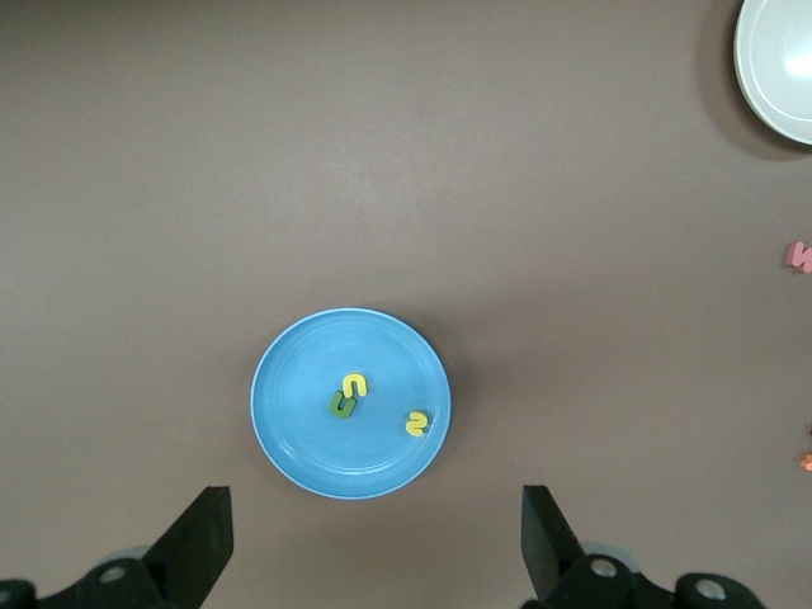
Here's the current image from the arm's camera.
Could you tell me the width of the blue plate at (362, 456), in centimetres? Approximately 19.9 centimetres.
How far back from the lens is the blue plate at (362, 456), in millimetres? Approximately 515 millimetres.
